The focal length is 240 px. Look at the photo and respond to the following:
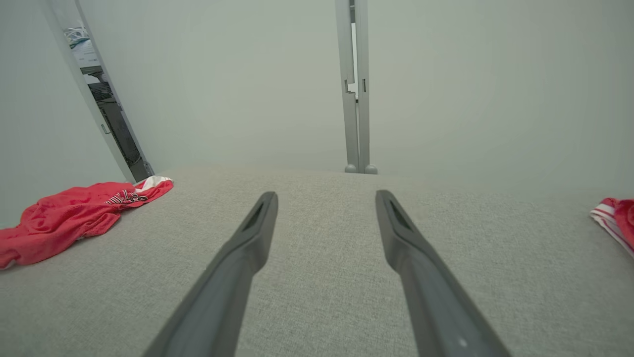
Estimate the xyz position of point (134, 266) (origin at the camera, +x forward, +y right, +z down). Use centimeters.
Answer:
(31.1, -23.5, 11.4)

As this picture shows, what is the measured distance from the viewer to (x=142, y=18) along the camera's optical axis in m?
0.83

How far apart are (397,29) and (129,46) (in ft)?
3.22

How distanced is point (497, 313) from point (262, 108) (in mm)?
800

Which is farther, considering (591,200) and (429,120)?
(429,120)

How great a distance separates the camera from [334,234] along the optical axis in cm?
30.8

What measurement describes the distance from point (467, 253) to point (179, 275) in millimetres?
325

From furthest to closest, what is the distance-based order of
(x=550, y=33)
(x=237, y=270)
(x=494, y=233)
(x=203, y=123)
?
(x=203, y=123)
(x=550, y=33)
(x=494, y=233)
(x=237, y=270)

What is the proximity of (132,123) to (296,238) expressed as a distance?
1184 millimetres

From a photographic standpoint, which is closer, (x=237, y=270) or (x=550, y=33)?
(x=237, y=270)

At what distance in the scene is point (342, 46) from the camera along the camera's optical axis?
0.66m

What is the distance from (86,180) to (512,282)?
1.15 metres

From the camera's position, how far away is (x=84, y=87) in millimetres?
790

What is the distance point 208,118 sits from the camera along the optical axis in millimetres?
938

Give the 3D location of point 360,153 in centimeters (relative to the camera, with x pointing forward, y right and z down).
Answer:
(78.8, 14.2, -7.9)

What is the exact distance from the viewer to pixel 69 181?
772mm

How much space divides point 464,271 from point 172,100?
1.09 m

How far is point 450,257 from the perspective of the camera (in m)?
0.26

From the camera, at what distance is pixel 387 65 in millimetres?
644

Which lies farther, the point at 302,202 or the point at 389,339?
the point at 302,202

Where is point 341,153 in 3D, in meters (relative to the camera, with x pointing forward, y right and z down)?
(0.813, 0.081, -0.080)

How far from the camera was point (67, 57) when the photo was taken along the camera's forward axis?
732mm

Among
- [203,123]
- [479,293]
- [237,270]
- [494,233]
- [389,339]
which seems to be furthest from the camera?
[203,123]
